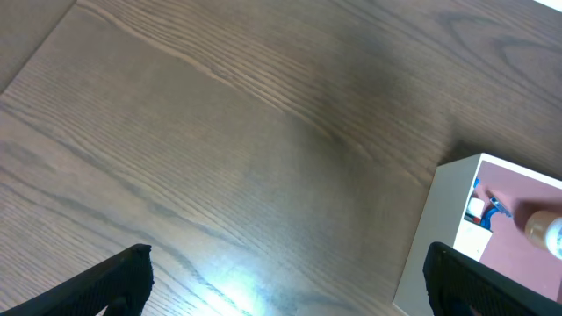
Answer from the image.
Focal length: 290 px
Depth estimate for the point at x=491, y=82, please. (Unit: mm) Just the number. 411
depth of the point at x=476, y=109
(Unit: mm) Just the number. 403
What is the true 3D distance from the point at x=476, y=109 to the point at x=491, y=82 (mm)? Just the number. 50
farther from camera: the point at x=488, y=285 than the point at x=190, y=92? nope
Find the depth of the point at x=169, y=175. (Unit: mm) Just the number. 386
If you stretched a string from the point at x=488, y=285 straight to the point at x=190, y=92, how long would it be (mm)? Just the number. 406
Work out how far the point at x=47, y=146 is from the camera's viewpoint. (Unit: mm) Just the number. 394
